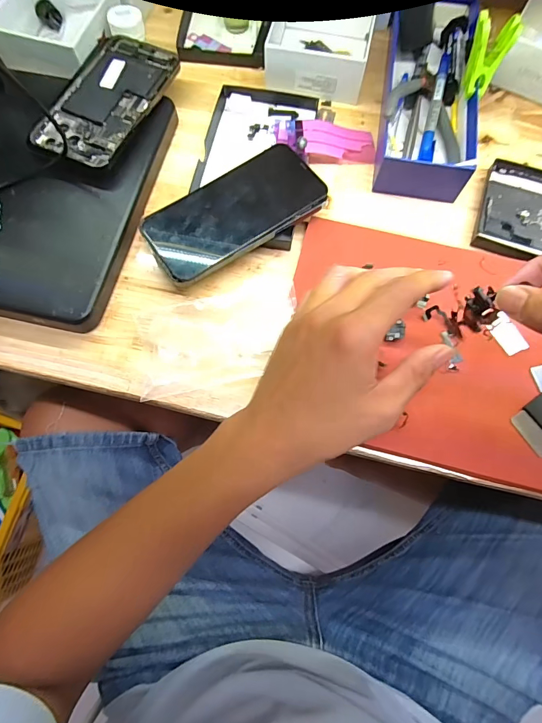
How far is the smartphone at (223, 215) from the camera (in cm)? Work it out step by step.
Edge pixels: (155, 260), (313, 171)
Actual size across the line of sight ~ 15.8 cm
Apparent size = sqrt((313 - 155)**2 + (260 - 171)**2) = 181 px
Focal length ~ 370 px
Distance from the camera = focal length * actual size / apparent size = 370 * 15.8 / 181 = 32.3 cm
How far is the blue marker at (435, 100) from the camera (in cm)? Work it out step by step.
Edge pixels: (444, 52), (424, 162)
Actual size across the line of sight ~ 11.3 cm
Apparent size = sqrt((444 - 424)**2 + (162 - 52)**2) = 112 px
Distance from the camera = focal length * actual size / apparent size = 370 * 11.3 / 112 = 37.3 cm
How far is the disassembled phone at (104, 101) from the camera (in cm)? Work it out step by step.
Edge pixels: (155, 46), (67, 157)
Actual size across the line of sight ~ 13.6 cm
Apparent size = sqrt((155 - 67)**2 + (157 - 46)**2) = 142 px
Distance from the camera = focal length * actual size / apparent size = 370 * 13.6 / 142 = 35.4 cm
